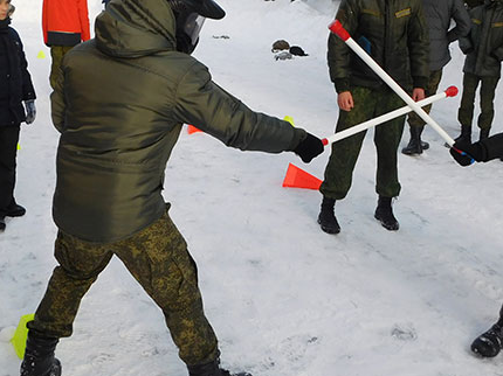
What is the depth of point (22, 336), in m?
2.82
